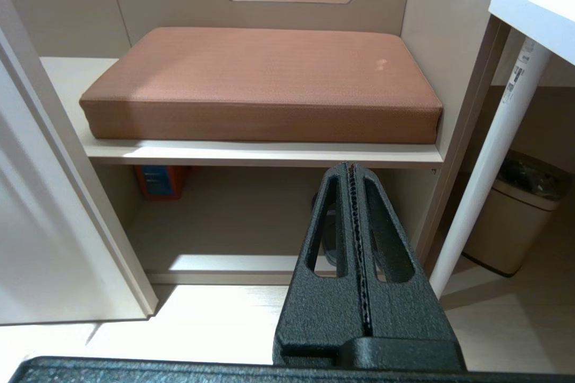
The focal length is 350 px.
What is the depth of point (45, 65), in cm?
93.0
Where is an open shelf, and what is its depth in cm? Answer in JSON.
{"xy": [239, 234], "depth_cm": 95.2}
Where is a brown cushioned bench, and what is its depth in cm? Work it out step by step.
Location: (261, 80)
Endpoints: (94, 82), (431, 88)
Span in the image = √((431 - 94)² + (88 - 82)²) = 337 px
Actual span ≈ 64.4 cm
Depth = focal length × actual span / span in the image = 350 × 64.4 / 337 = 66.9 cm
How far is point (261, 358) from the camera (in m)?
0.766
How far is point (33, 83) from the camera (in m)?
0.459
